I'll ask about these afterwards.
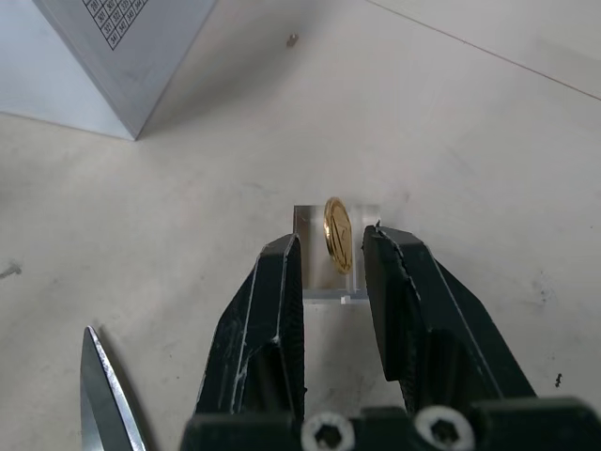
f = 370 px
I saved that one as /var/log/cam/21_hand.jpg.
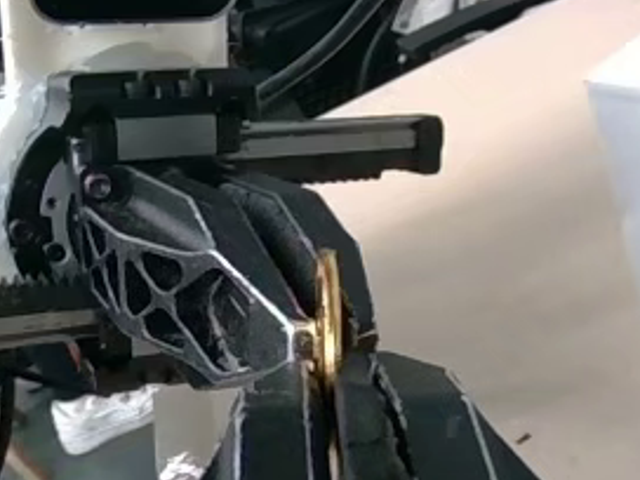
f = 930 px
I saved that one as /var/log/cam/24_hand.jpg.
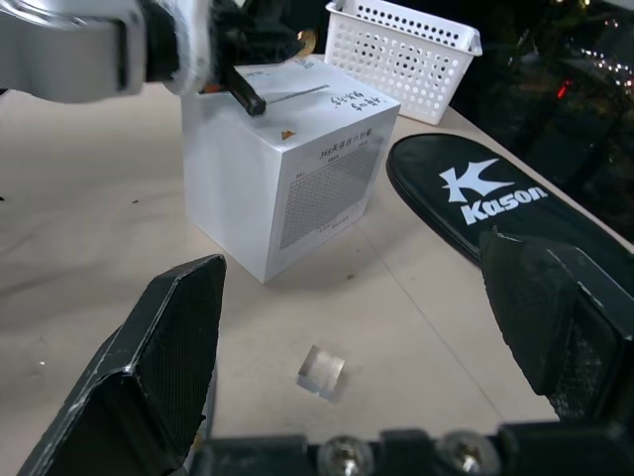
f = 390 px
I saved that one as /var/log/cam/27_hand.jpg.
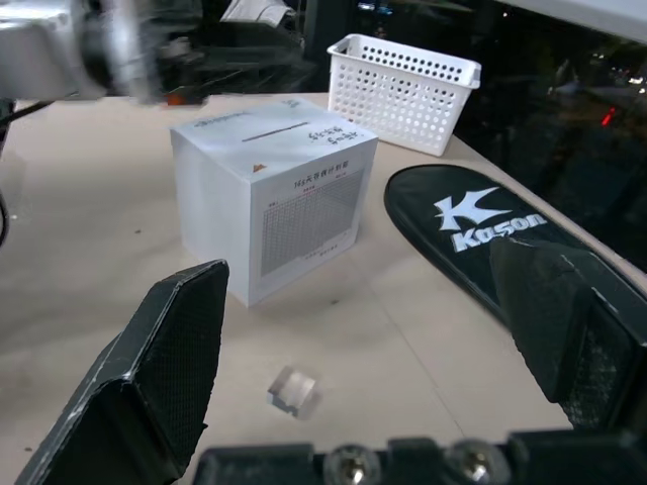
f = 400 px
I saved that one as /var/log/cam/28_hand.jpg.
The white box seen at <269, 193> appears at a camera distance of 321 millimetres.
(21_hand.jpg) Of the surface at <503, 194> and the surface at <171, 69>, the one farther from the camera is the surface at <171, 69>.
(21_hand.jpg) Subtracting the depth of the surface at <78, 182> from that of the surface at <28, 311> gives -22 millimetres.
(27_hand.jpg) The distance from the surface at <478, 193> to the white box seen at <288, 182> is 310 millimetres.
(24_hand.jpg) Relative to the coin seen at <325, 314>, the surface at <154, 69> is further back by 86 millimetres.
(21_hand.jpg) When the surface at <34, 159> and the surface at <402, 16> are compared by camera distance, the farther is the surface at <402, 16>.
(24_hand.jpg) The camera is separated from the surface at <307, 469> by 71 millimetres.
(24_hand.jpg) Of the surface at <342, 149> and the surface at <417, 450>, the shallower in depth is the surface at <417, 450>.
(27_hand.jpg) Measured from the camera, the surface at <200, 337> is 84 millimetres away.
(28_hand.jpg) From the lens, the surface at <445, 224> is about 502 millimetres away.
